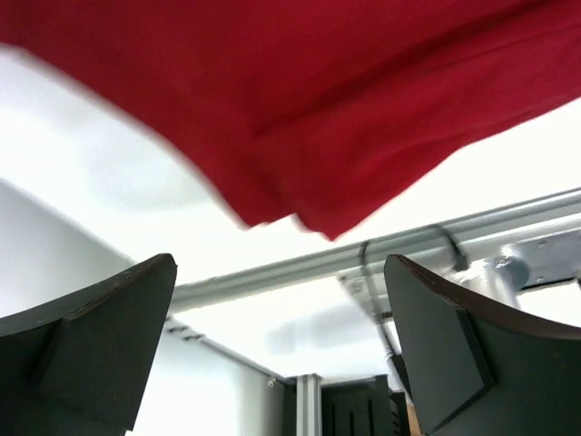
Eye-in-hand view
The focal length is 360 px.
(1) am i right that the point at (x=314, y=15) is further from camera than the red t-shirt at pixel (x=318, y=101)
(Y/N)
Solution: N.
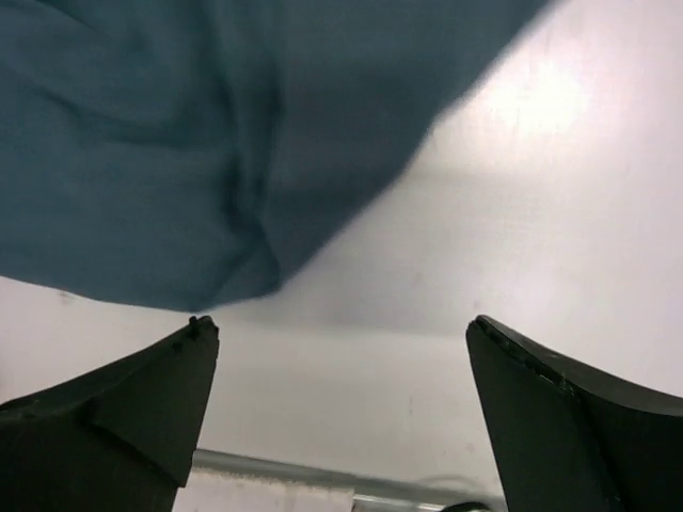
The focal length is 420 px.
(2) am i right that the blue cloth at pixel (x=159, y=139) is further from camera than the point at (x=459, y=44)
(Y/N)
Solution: Y.
